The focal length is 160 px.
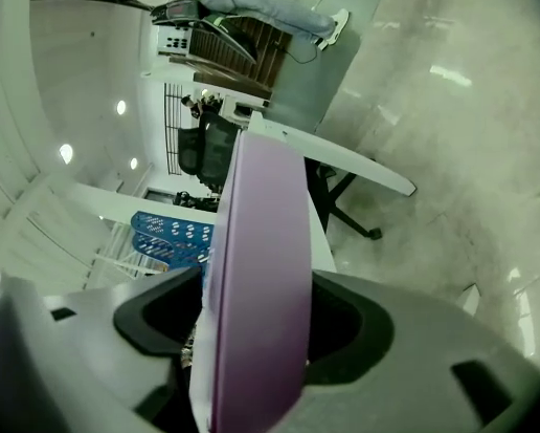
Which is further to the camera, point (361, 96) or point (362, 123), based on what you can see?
point (362, 123)

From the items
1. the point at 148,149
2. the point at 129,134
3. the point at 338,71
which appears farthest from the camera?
the point at 148,149

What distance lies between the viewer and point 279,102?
5.197 feet

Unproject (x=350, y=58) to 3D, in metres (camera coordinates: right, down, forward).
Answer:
(0.465, -0.807, 0.555)

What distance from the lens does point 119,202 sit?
1.257 meters

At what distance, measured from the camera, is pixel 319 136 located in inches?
35.02

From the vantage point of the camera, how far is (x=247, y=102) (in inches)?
82.34

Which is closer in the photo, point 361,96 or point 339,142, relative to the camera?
point 361,96

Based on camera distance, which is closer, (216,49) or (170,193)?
(216,49)

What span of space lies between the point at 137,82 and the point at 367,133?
8.101m

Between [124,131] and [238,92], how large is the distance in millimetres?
6414

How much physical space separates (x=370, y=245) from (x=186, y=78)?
10.406ft

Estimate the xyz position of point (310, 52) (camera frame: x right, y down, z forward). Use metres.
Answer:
(0.422, -1.426, 0.964)

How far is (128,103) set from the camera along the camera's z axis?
3.803 metres

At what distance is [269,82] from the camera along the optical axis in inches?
77.09

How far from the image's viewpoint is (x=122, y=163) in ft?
16.732

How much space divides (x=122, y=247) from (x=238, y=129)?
1962mm

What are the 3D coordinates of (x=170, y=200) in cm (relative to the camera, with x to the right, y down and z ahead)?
(-512.9, -69.4, 712.4)

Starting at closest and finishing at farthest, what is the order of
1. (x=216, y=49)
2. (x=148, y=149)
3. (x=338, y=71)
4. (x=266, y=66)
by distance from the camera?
(x=338, y=71), (x=266, y=66), (x=216, y=49), (x=148, y=149)

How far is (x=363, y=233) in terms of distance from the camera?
30.66 inches

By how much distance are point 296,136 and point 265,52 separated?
272.2 cm

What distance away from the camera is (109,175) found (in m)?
4.488

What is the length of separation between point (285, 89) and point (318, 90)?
0.869 m
